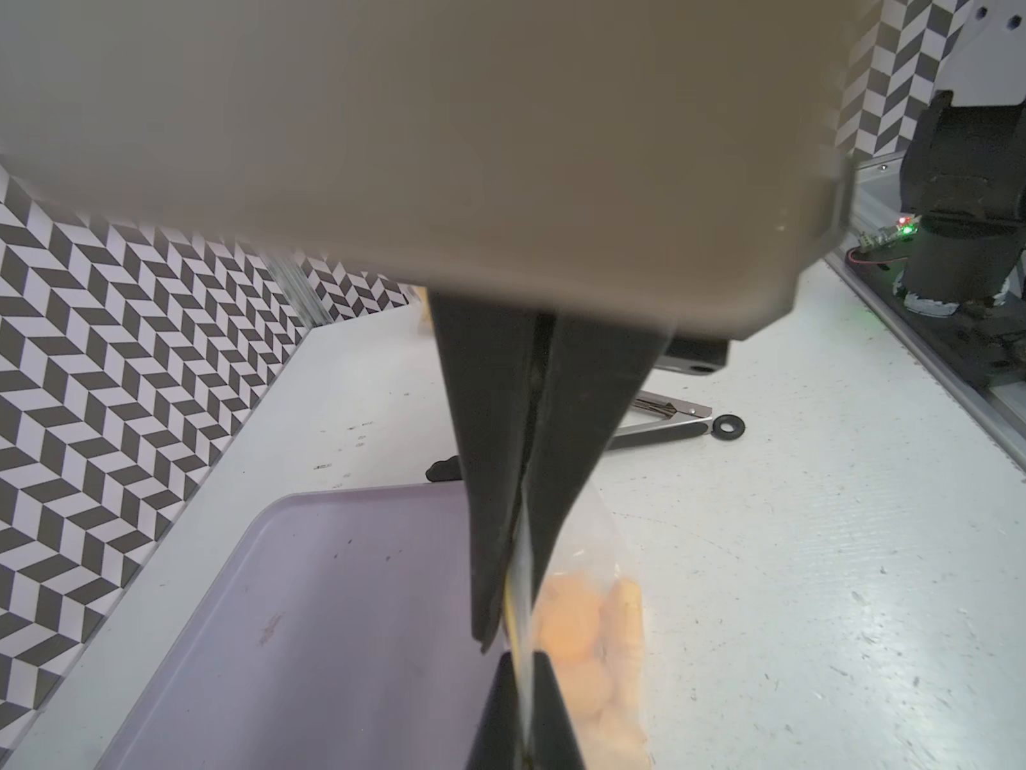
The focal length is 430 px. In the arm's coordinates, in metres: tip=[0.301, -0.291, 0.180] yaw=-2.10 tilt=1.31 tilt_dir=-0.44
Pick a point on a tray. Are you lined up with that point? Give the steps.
Tray: at (320, 632)
Spot straight below the gripper: below the image
Gap right in the image ≈ -0.192 m
Gap up in the image ≈ 0.088 m
Image right, in the arm's axes = (cos(yaw), sin(yaw)) = (cos(-2.10), sin(-2.10)) = (-0.505, -0.863)
Image up, in the arm's axes = (-sin(yaw), cos(yaw)) = (0.863, -0.505)
Move = gap right * image right + gap up * image up = -0.192 * (-0.505, -0.863) + 0.088 * (0.863, -0.505) = (0.173, 0.121) m
New position = tip + move = (0.301, -0.291) + (0.173, 0.121) = (0.474, -0.170) m
Length of the move = sqrt(0.173^2 + 0.121^2) = 0.211 m
Lined up (within 0.02 m)? 0.211 >= 0.02, so no
